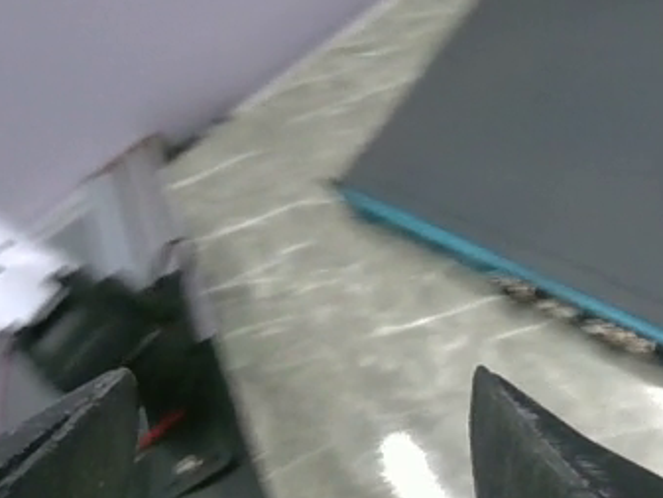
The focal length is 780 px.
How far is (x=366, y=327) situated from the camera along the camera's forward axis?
563 millimetres

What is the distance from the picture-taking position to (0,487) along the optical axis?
0.09 metres

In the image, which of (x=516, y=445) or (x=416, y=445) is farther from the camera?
(x=416, y=445)

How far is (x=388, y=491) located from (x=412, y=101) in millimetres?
288

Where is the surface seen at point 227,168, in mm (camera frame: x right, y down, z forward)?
(-98, -75, 730)

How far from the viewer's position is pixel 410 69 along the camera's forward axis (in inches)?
26.69

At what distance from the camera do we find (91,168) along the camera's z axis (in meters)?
0.82

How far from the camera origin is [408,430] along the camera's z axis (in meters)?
0.51

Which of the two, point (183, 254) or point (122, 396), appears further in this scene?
point (183, 254)

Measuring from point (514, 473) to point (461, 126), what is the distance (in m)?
0.47

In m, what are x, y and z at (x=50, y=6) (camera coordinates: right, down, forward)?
(-0.248, -0.213, 0.690)

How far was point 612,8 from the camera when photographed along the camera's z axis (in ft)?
1.79

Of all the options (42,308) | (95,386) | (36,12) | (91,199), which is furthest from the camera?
(91,199)

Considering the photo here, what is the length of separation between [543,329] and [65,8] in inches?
19.63

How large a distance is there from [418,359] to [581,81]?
21.7 cm

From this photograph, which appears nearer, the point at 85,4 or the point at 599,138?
the point at 599,138

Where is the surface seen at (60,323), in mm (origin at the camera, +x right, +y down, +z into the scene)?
(-177, 49, 500)

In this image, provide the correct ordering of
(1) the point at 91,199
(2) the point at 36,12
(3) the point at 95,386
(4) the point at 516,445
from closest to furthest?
(4) the point at 516,445 → (3) the point at 95,386 → (2) the point at 36,12 → (1) the point at 91,199

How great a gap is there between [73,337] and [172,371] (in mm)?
95

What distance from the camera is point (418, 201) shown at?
0.54 m

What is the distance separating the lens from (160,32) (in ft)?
2.42

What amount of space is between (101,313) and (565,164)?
31.7 cm

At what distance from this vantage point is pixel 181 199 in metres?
0.74
